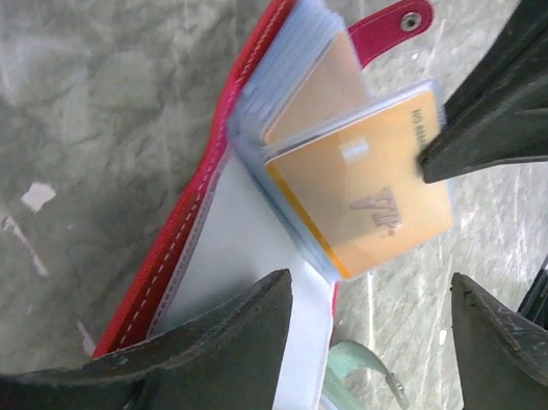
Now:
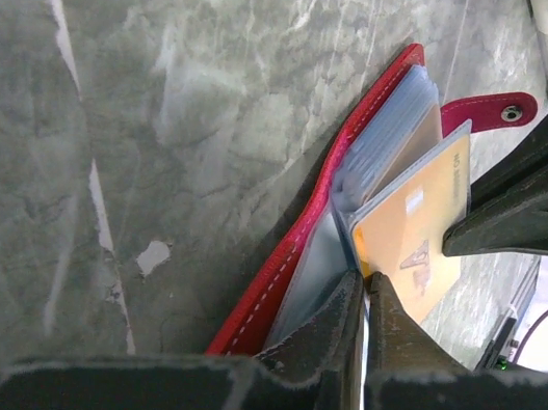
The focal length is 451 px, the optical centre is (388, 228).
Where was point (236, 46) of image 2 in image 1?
[64, 16]
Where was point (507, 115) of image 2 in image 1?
[407, 24]
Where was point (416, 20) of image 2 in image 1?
out of view
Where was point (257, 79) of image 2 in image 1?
[99, 41]
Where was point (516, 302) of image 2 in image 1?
out of view
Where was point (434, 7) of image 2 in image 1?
out of view
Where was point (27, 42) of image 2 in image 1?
out of view
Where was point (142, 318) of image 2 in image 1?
[45, 245]
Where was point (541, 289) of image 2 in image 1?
out of view
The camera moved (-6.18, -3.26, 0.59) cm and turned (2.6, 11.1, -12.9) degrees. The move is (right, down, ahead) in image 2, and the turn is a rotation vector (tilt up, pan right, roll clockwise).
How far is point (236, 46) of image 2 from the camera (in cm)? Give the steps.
Match in image 1: (64, 16)
Lens distortion: too large to triangulate
Estimated depth ≈ 10.1 cm
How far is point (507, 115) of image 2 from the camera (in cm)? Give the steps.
Match in image 1: (407, 24)
Lens distortion: small
Corrected for the turn = (407, 24) rotated by (-2.6, -11.1, 12.9) degrees = (363, 47)
Parallax in x = 363 - 507 = -144 px
Pixels from centre = 363 - 388 = -25 px
Depth = (focal length · move right - pixels from centre · move ahead) / parallax = (451 · (-6.18) - (-25) · 0.59) / (-144) = (-2787.18 - (-14.75)) / (-144) = -2772.43 / (-144) = 19.3 cm
